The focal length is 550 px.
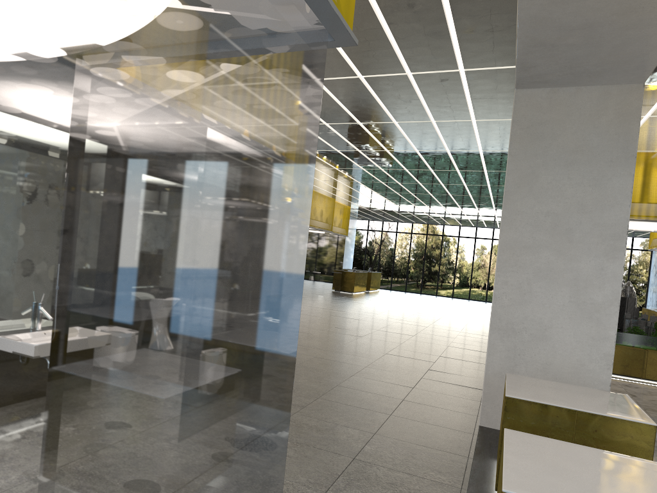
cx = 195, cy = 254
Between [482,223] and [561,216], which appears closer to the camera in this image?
[561,216]

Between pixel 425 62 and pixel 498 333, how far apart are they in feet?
15.2

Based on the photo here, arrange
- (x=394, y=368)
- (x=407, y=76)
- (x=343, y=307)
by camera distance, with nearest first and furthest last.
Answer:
(x=407, y=76), (x=394, y=368), (x=343, y=307)

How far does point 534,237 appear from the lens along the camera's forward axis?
845 cm

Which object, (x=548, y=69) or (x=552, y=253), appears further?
(x=552, y=253)

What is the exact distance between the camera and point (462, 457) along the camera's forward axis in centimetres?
719

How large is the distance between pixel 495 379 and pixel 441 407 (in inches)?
49.7

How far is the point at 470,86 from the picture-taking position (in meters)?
10.3

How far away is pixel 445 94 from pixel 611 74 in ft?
11.5

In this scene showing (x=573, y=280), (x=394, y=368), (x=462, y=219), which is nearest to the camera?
(x=573, y=280)

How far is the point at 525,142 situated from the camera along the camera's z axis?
8.55 meters

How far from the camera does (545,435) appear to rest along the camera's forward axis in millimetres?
5738

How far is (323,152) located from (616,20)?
40.7 ft

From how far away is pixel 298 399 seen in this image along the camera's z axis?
922 centimetres

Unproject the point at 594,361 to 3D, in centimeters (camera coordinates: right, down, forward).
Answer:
(585, 156, 804)

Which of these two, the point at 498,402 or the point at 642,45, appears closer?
the point at 642,45

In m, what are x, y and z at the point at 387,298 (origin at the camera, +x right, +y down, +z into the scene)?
(12.64, 2.90, 36.12)

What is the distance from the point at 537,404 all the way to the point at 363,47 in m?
5.94

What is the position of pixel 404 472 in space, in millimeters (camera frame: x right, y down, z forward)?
(2464, 2577, 6479)

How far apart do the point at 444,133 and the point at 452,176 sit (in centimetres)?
738

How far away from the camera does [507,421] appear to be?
591 cm

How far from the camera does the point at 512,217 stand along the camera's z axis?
861cm

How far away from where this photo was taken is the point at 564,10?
5940 mm
